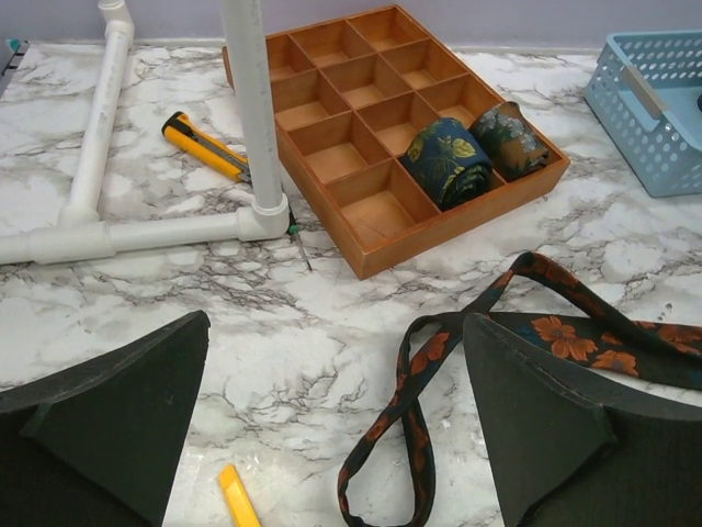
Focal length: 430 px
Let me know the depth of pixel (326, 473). Its depth is about 329 mm.
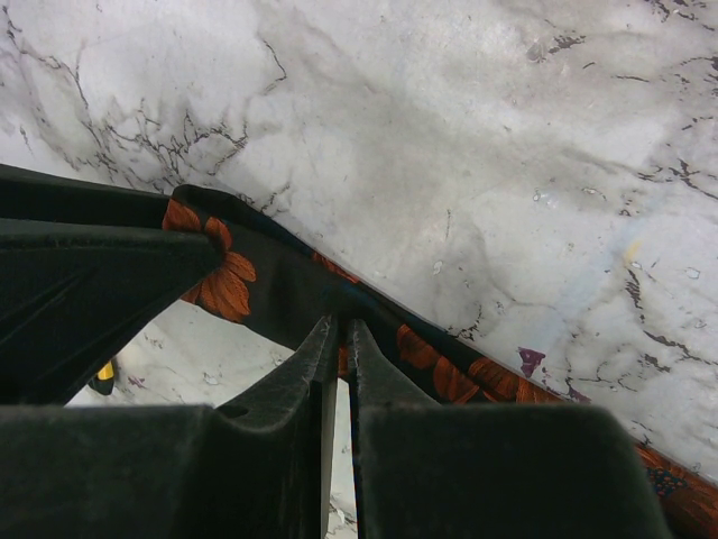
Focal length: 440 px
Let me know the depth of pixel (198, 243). Its depth is about 136 mm.
